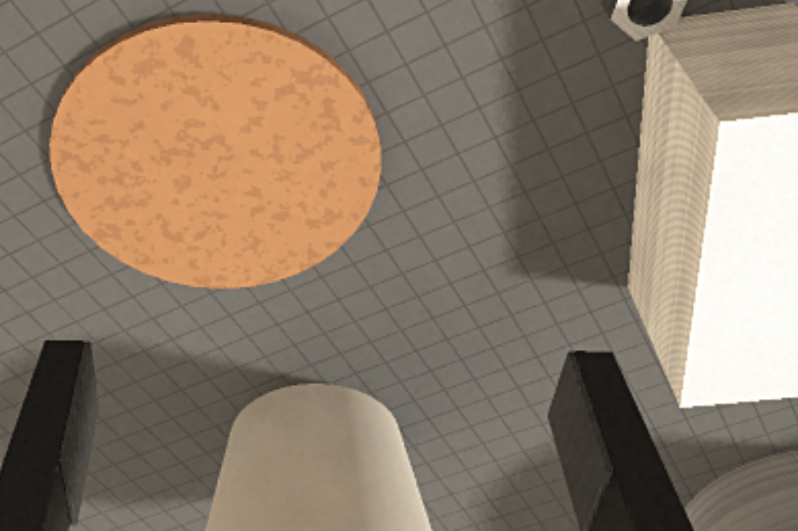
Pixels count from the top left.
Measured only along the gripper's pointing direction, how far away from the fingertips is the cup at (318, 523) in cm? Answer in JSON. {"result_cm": 6.1}
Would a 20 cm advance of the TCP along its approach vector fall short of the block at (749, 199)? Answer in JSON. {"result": false}
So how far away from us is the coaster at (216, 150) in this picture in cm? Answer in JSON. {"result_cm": 24.8}
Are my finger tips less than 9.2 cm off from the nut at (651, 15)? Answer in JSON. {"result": false}
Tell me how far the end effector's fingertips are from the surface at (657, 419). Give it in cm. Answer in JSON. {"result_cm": 23.6}
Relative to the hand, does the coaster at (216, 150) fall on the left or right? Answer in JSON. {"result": "left"}
